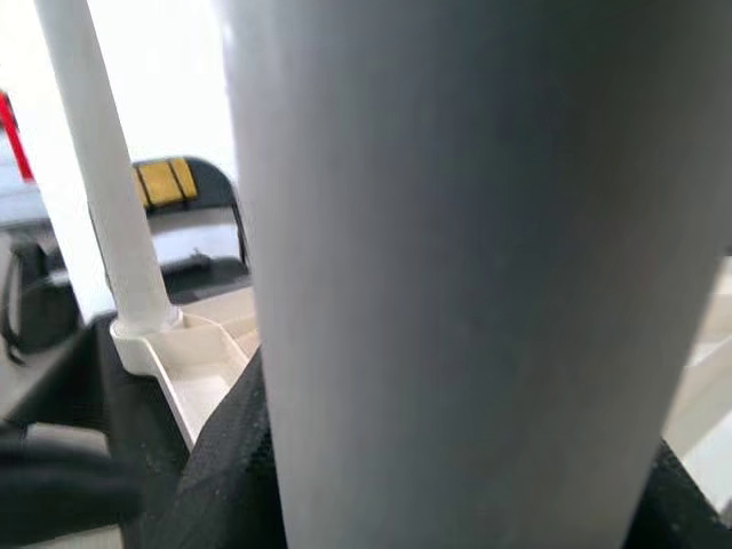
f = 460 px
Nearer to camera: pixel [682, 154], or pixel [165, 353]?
pixel [682, 154]
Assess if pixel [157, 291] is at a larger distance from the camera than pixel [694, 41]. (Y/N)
Y
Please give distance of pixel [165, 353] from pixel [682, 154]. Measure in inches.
15.3 in
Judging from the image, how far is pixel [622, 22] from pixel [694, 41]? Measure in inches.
0.3 in
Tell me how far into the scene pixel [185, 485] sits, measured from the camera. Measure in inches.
2.3 in
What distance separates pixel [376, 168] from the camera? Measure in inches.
1.7 in
